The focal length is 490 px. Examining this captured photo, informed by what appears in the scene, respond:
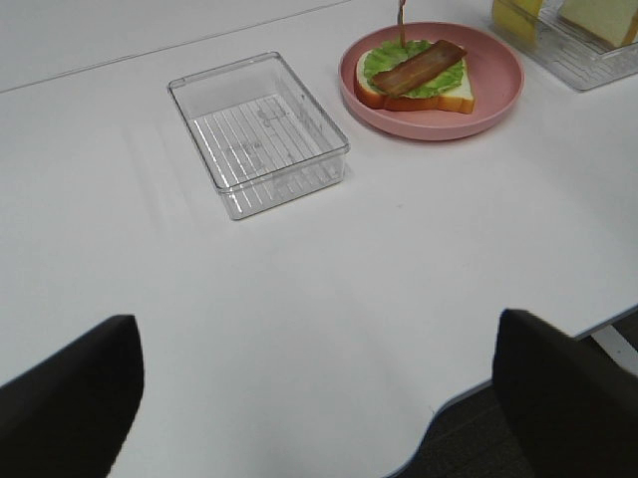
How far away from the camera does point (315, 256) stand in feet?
1.448

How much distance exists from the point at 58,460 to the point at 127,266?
0.380 meters

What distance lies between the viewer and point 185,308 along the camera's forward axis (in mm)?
412

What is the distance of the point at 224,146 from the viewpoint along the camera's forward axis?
1.785 ft

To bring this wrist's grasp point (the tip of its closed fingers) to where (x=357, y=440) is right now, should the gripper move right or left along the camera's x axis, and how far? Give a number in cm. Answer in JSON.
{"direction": "right", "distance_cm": 2.7}

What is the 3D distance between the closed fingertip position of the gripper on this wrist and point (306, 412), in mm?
254

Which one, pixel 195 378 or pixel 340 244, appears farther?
pixel 340 244

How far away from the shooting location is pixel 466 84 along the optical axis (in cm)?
55.5

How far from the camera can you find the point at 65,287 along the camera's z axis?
1.413ft

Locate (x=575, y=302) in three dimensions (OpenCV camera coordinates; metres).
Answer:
(0.208, 0.069, 0.400)

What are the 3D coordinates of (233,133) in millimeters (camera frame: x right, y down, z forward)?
(-95, -94, 557)

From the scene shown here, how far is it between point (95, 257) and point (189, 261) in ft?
0.288

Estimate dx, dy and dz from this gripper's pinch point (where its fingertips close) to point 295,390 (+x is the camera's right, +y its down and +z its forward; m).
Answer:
(-0.016, 0.096, 0.242)

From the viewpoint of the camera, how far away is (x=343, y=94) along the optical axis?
22.50 inches

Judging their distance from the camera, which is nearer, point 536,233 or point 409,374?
point 409,374

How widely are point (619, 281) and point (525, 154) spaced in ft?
0.528

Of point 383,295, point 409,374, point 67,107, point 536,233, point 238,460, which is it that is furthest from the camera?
point 67,107

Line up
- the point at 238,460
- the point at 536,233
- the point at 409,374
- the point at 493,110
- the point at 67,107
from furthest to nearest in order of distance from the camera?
the point at 67,107 → the point at 493,110 → the point at 536,233 → the point at 409,374 → the point at 238,460

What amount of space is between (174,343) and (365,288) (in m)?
0.161

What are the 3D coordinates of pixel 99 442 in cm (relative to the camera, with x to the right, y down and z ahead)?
(-4.3, 4.5, 9.9)

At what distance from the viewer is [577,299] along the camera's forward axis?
40.2 cm

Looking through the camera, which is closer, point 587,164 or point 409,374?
point 409,374

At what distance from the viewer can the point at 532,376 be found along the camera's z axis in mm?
103

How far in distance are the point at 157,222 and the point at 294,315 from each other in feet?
0.562

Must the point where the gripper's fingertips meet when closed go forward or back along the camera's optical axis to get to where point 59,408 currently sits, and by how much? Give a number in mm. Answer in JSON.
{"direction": "back", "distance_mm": 36}

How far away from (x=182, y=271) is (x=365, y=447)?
21.2cm

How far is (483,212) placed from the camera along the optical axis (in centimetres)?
46.7
